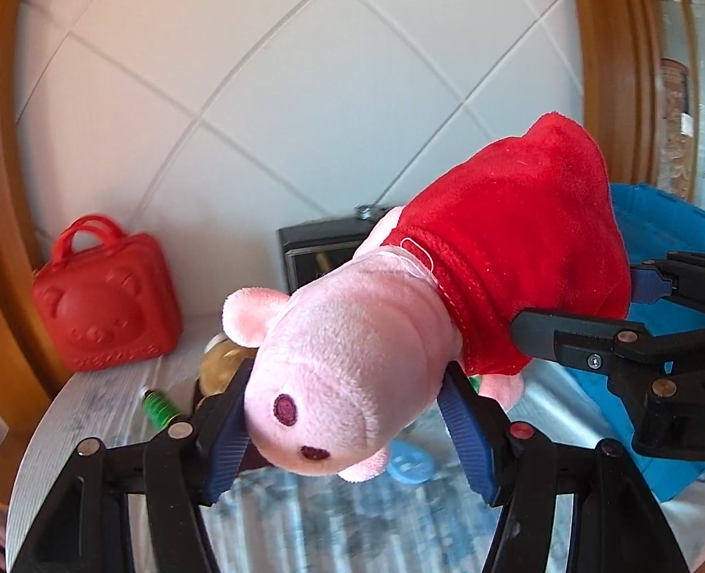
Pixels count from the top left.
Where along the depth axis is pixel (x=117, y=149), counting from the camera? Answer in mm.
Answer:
498
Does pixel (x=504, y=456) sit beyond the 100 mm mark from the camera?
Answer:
No
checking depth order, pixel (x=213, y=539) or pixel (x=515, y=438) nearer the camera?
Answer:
pixel (x=515, y=438)
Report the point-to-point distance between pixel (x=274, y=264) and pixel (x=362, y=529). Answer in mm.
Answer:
556
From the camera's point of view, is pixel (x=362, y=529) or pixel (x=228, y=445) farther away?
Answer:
pixel (x=362, y=529)
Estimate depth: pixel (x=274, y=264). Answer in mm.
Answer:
716
